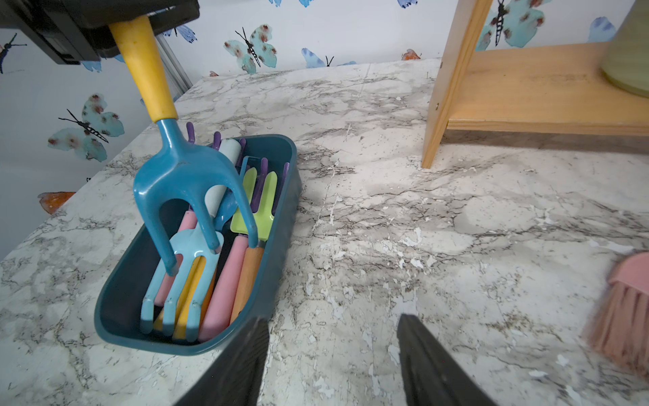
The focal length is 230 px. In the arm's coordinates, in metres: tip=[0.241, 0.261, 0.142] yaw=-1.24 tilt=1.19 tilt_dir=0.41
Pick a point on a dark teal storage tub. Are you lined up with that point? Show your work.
Dark teal storage tub: pixel (118, 306)
Where the gripper would land if lowered straight down: (357, 375)
Offset right in the image ≈ -0.217 m
Offset up in the image ≈ 0.047 m
Image right, in the arm's axes = (cos(yaw), sin(yaw)) = (cos(-1.24), sin(-1.24)) = (0.325, -0.946)
Image up, in the arm's axes = (-sin(yaw), cos(yaw)) = (0.946, 0.325)
Move = offset right × image right + offset up × image up = -0.217 × (0.325, -0.946) + 0.047 × (0.946, 0.325) = (-0.026, 0.221) m
Target = tip + move = (0.241, 0.261) + (-0.026, 0.221) = (0.215, 0.482) m
Distance to move = √((-0.026)² + 0.221²) = 0.223 m
Lined up (within 0.02 m)? 0.223 ≥ 0.02, so no
